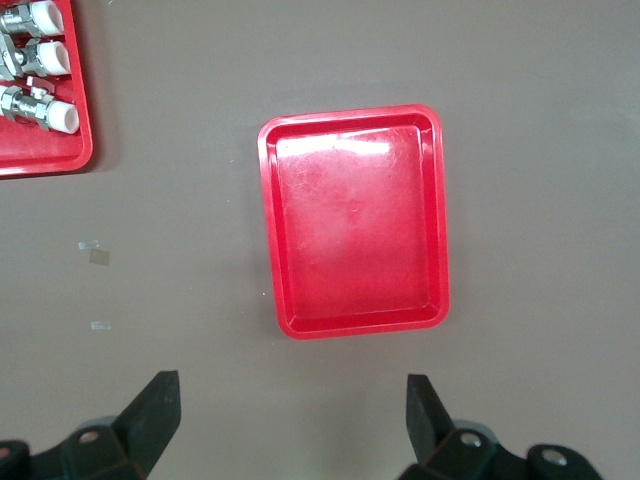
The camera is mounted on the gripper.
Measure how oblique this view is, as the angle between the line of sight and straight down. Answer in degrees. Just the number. 8
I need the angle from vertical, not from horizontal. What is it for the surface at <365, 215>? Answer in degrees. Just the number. 90
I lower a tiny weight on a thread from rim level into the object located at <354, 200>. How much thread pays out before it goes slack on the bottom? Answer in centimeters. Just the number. 3
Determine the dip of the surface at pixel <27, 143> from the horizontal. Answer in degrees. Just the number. 1
